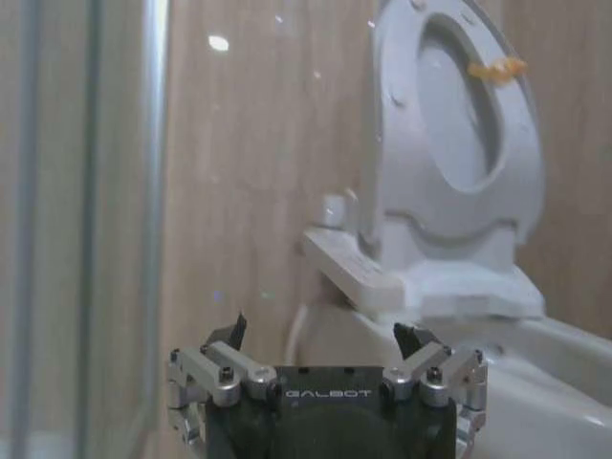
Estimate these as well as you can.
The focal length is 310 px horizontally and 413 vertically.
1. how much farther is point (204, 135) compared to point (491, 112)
about 10.7 cm
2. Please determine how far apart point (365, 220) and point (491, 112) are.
about 35.3 cm
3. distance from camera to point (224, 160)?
about 77.8 cm
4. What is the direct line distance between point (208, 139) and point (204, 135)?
about 1.3 cm
